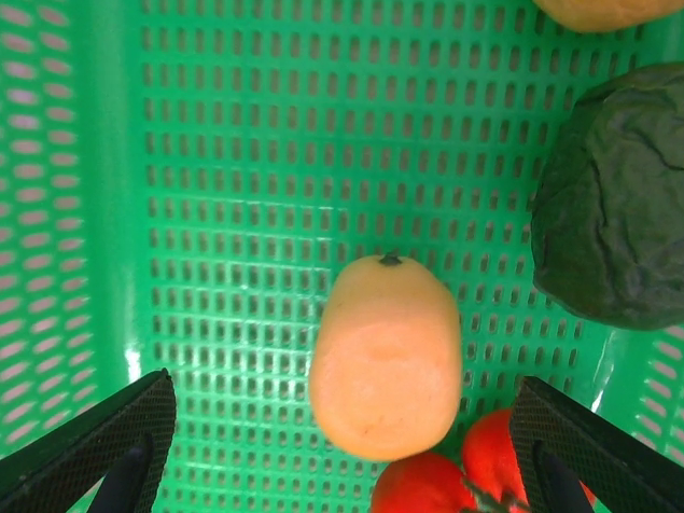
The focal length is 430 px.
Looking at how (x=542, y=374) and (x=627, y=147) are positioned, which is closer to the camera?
(x=627, y=147)

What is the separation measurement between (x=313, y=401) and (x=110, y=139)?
0.115 metres

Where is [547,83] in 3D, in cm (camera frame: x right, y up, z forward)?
(6.8, 5.7, 14.0)

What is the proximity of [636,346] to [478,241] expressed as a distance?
0.070 m

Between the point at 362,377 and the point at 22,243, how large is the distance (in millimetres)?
111

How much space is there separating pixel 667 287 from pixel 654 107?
43mm

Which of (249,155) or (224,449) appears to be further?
(224,449)

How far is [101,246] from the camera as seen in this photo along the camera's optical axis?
6.09 inches

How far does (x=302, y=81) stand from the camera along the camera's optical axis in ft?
0.475

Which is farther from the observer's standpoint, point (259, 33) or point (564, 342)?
point (564, 342)

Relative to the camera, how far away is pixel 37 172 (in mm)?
130

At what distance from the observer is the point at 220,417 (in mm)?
180

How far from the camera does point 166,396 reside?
0.298ft

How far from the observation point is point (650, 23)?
135mm

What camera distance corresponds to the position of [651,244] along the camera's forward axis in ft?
0.330

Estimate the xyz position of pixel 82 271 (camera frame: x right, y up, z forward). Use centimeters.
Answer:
(-9.3, -0.5, 15.1)

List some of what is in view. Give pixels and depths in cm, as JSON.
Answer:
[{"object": "green basket", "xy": [213, 158], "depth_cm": 15.3}]

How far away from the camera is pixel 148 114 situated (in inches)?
5.93
